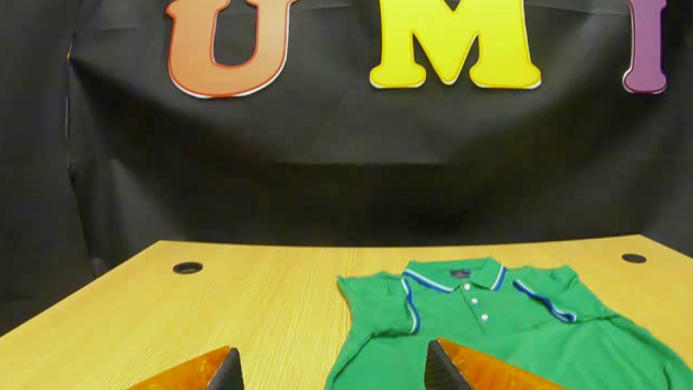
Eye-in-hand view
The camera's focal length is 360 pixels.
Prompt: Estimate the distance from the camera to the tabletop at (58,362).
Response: That's 9.8 in.

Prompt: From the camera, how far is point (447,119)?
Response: Roughly 24.5 in.

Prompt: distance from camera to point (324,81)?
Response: 25.0 in, roughly.

